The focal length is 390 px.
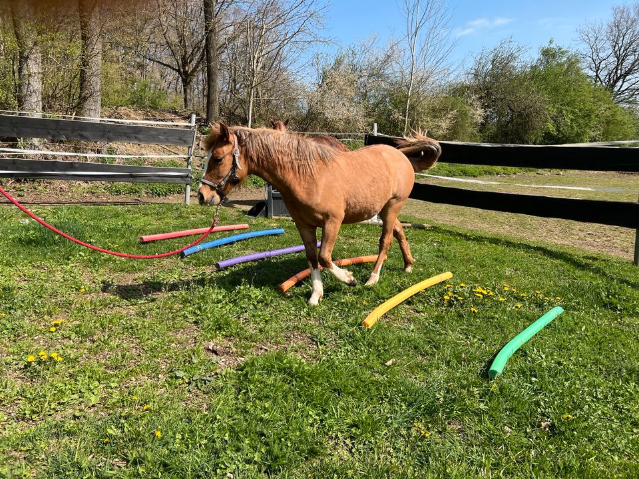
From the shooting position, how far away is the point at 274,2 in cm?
1664

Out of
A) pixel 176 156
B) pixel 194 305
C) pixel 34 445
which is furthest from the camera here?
pixel 176 156

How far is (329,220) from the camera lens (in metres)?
4.27

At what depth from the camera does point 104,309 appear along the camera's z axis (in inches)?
162

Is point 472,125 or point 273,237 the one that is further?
point 472,125

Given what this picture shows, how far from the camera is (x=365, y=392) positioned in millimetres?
2934

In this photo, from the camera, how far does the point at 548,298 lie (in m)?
4.66

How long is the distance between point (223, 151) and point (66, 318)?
2266 mm

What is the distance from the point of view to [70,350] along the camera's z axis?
3.29m

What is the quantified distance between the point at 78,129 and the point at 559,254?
34.8ft

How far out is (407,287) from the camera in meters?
4.85

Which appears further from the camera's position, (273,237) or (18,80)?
(18,80)

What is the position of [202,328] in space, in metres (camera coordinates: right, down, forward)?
(-1.13, 0.86, 3.77)

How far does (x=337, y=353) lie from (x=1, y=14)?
14.7ft

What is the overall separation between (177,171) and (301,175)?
24.0 feet

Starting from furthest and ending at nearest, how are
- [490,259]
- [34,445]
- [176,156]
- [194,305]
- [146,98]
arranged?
[146,98] > [176,156] > [490,259] > [194,305] > [34,445]

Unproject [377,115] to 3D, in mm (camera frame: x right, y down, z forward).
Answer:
(3540, -7633, 24078)

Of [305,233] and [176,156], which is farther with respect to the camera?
[176,156]

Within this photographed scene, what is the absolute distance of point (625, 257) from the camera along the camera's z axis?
7016 millimetres

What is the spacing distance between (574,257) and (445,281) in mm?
2921

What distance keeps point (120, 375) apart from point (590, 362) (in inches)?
153

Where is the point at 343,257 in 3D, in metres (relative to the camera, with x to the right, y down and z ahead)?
(0.38, 0.28, 6.12)

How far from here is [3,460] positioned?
2.20 m
